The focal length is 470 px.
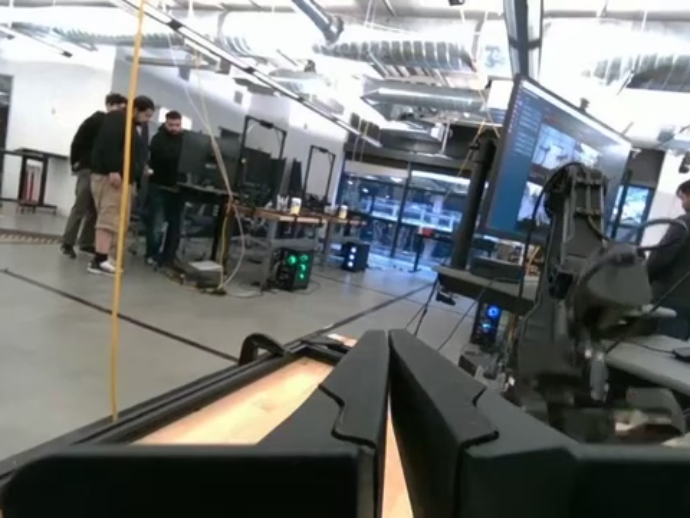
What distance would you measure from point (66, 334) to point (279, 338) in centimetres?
136.5

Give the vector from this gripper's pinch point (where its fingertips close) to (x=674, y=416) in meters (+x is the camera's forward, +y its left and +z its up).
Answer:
(0.282, -0.270, -0.113)

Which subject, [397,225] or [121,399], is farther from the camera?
[397,225]

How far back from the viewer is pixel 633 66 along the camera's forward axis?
154.59 inches

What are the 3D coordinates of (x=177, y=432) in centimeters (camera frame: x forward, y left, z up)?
(49.5, 18.0, -18.6)

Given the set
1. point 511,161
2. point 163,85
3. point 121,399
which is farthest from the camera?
point 163,85

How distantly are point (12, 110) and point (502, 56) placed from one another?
17.365 feet

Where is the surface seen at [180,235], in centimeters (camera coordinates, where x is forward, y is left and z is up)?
(458.4, 162.5, 23.4)

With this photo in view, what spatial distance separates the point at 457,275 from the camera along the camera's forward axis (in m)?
1.31

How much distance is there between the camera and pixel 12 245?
14.991 feet

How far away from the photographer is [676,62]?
380.3cm

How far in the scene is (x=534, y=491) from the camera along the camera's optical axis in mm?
42

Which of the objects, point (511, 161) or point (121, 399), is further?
point (121, 399)

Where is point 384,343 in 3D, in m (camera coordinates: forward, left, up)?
(0.096, -0.008, -0.017)

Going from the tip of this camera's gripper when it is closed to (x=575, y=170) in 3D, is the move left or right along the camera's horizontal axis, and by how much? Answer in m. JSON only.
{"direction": "right", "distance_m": 0.307}

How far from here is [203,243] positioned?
498.9 cm

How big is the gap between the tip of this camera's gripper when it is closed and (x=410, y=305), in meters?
4.97

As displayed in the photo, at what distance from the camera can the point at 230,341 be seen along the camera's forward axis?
10.346 ft

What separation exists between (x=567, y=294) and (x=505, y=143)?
2.436 feet

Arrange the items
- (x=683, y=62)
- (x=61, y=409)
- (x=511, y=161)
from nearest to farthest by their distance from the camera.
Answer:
(x=511, y=161) → (x=61, y=409) → (x=683, y=62)

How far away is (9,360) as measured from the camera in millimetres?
2288

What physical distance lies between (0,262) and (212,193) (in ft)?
6.12

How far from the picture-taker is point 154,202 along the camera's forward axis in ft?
15.10

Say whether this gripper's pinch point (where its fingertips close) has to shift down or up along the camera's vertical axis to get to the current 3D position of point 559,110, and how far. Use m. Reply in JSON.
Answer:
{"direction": "up", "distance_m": 0.413}

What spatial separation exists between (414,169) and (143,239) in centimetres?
319.6

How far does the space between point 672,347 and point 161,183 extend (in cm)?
419.7

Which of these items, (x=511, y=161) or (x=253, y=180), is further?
(x=253, y=180)
